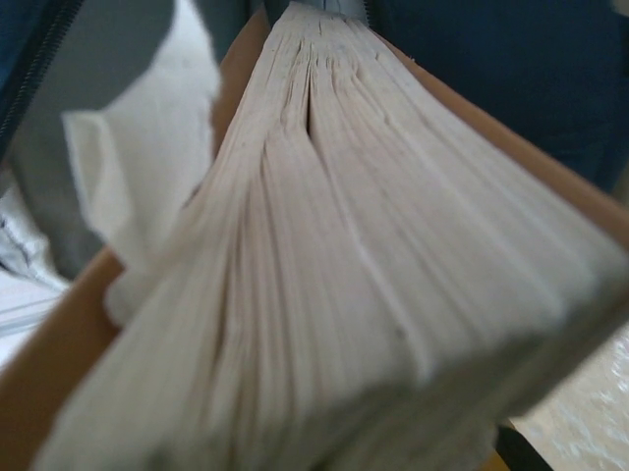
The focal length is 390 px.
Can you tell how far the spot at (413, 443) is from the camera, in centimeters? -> 6
